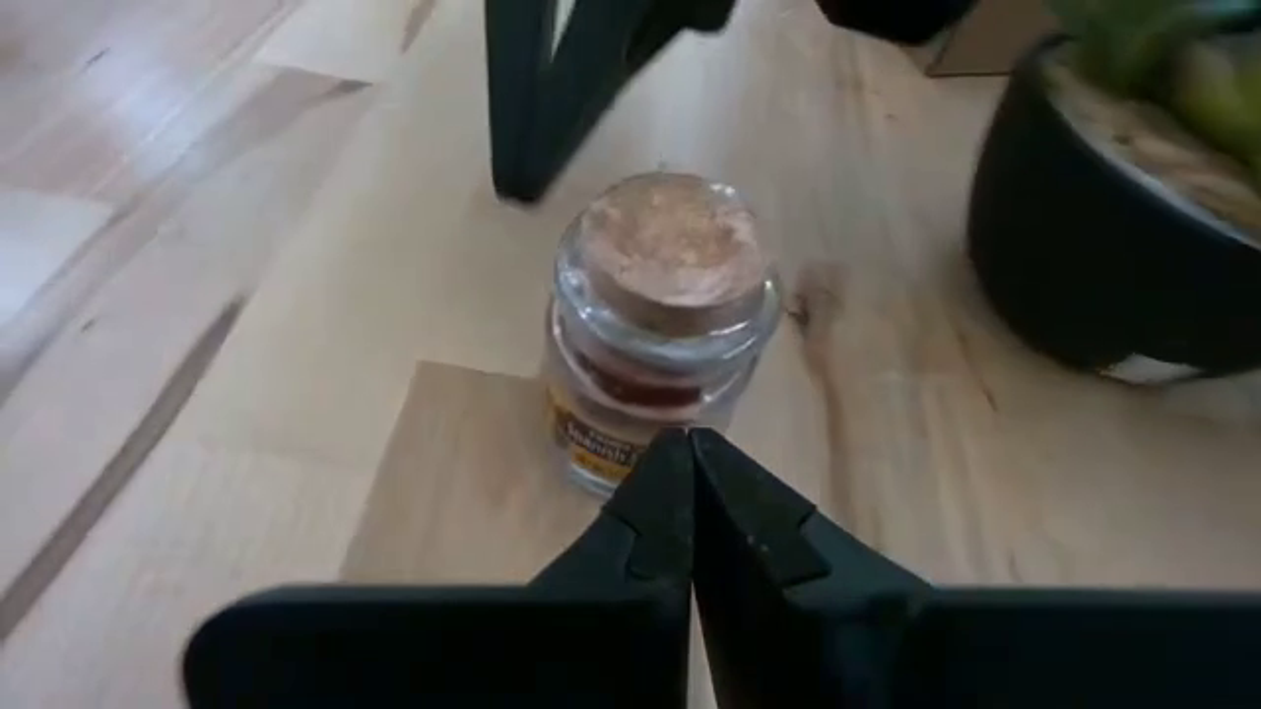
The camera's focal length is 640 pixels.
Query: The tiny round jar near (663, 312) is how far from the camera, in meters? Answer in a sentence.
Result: Looking through the camera, the tiny round jar near (663, 312) is about 0.100 m away.
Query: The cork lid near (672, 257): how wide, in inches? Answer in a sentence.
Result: The real width of the cork lid near (672, 257) is roughly 1.2 in.
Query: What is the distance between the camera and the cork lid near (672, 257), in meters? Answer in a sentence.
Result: The distance between the lens and the cork lid near (672, 257) is 0.105 m.
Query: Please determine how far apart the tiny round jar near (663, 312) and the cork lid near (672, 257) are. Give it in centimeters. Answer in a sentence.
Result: In the real scene, the tiny round jar near (663, 312) and the cork lid near (672, 257) are separated by 1.1 cm, point to point.
